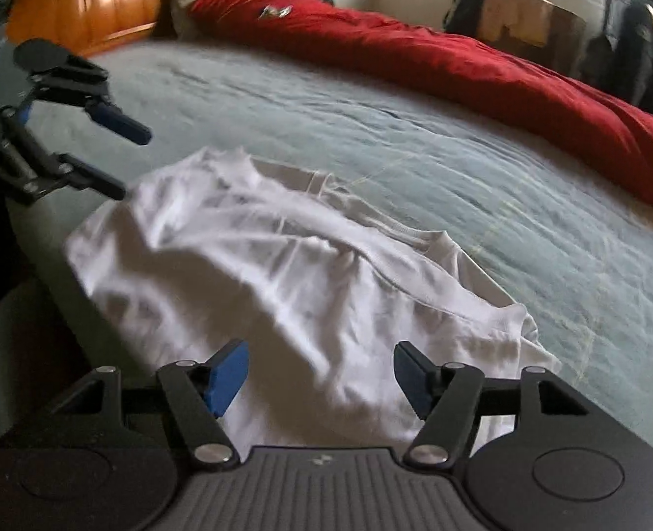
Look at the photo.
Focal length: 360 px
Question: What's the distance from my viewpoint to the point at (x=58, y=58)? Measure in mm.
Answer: 181 millimetres

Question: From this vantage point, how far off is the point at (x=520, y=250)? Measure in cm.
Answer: 36.8 centimetres

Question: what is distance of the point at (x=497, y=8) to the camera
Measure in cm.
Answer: 131.5 centimetres

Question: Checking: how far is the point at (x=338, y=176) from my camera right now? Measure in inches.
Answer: 17.0 inches

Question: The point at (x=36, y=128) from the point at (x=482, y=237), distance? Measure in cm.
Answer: 81.5 centimetres

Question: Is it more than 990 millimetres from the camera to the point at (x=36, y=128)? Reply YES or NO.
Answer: NO

